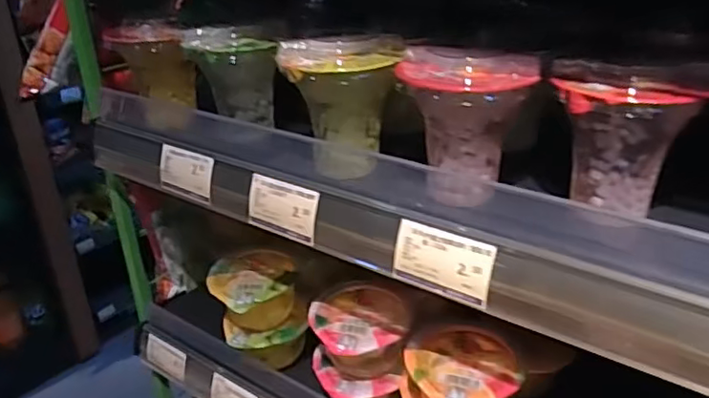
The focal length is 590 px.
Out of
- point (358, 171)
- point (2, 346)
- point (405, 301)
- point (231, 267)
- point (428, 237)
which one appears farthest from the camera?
point (2, 346)

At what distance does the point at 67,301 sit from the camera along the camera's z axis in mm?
2339

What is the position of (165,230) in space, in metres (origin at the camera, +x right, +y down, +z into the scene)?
(-0.231, 0.039, 0.727)

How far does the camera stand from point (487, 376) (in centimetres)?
44.0

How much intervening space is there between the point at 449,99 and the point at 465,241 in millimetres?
88

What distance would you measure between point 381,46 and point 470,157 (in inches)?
4.04

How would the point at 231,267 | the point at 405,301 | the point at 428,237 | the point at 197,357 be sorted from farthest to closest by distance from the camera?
the point at 197,357, the point at 231,267, the point at 405,301, the point at 428,237

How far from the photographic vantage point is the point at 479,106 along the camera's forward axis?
0.362 m

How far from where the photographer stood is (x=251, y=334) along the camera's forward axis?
22.91 inches

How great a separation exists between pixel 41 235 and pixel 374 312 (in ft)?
6.870

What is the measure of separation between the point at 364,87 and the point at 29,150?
6.697 ft

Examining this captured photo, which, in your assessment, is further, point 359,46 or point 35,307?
point 35,307

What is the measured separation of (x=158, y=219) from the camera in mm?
710

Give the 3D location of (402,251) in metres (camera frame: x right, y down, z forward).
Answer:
(0.032, 0.034, 0.389)

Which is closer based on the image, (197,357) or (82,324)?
(197,357)

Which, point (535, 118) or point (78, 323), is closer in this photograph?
point (535, 118)

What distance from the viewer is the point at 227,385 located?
24.45 inches

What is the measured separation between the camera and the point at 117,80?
2.066 feet

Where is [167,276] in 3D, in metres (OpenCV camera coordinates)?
(-0.240, 0.100, 0.763)

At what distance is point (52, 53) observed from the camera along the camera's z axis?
61.6 centimetres

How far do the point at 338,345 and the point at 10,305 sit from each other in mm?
2138

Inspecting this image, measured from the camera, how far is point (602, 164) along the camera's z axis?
1.149ft

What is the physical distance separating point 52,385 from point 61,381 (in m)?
0.039
